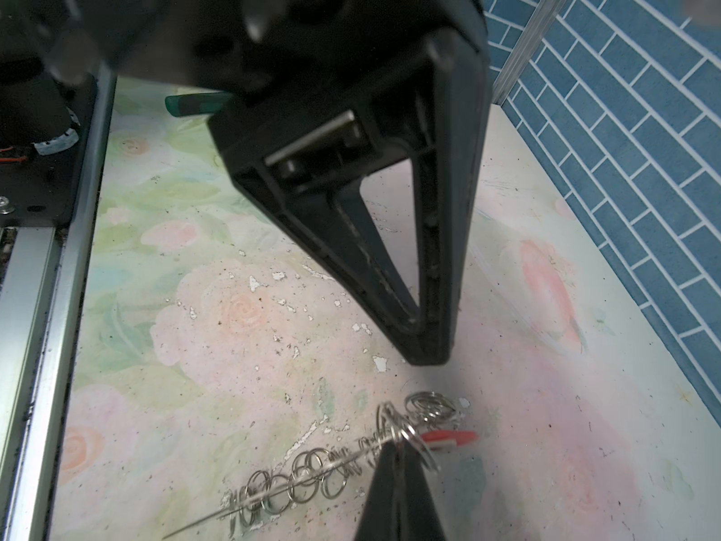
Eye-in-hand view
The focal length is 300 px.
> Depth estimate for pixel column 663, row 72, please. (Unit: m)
0.456 m
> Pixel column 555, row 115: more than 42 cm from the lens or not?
yes
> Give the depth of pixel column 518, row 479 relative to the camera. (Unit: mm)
273 mm
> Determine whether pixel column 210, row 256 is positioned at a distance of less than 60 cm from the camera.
yes
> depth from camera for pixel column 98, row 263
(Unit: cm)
28.2 cm
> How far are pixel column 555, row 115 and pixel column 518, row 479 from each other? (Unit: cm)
66.4 cm
